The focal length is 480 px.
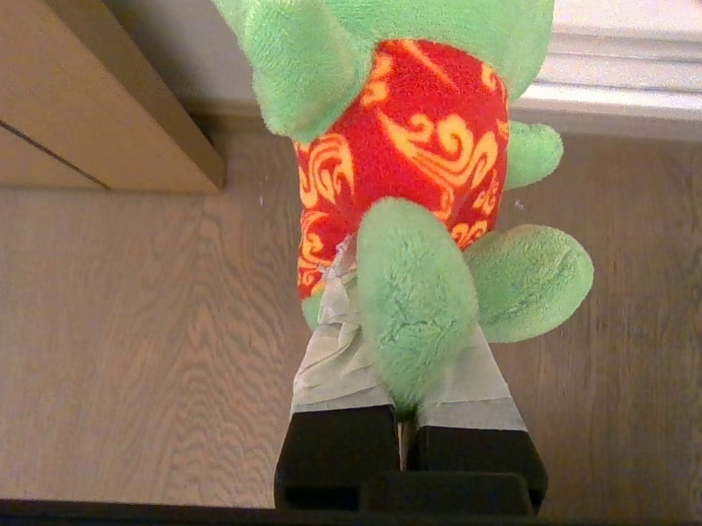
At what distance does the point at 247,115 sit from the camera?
2.013 ft

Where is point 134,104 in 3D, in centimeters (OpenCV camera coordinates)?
(-17.6, -12.9, 38.3)

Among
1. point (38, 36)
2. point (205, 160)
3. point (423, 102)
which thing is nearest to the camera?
point (423, 102)

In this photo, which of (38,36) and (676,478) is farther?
(676,478)

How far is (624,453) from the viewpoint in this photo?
587 mm

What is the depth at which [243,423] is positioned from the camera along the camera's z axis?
1.936 ft

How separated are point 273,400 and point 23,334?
0.340 m

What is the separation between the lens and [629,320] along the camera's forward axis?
0.613 metres

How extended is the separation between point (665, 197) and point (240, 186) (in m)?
0.568

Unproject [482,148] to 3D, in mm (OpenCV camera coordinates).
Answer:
(34, -30, 124)

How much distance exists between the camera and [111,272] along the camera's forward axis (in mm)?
618

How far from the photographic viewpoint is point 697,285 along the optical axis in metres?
0.619

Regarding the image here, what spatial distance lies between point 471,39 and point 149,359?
23.10 inches

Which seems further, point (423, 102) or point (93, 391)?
point (93, 391)

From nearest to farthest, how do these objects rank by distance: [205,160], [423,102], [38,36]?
[423,102], [38,36], [205,160]

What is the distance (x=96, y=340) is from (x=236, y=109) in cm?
34.7

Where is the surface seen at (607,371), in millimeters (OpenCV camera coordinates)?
(324, 137, 603)

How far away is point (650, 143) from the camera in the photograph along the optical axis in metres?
0.649

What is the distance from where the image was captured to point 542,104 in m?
0.601

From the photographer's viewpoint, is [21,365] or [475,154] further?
[21,365]

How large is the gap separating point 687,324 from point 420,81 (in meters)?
0.656

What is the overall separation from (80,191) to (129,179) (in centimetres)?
10.9

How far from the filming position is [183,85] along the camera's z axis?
556mm
